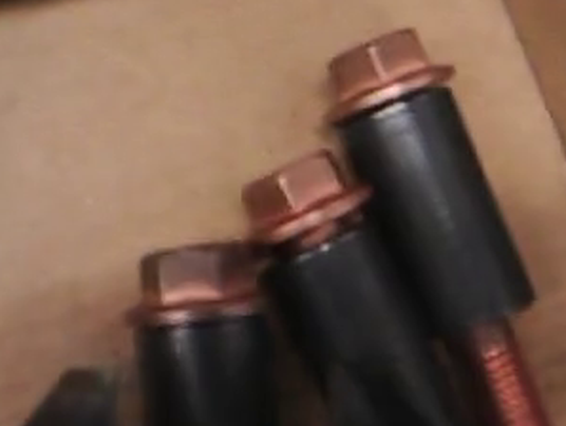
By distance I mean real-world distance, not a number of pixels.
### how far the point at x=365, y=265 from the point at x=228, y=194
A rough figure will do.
1 inch

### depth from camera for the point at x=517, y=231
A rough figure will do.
6 inches

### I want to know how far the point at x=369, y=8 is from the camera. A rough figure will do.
6 inches

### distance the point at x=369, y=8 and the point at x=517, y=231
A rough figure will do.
2 inches

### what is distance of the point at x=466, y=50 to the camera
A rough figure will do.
6 inches

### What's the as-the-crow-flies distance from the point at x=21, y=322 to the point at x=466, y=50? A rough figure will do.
3 inches

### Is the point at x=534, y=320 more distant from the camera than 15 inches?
nope

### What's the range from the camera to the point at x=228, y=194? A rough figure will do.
6 inches

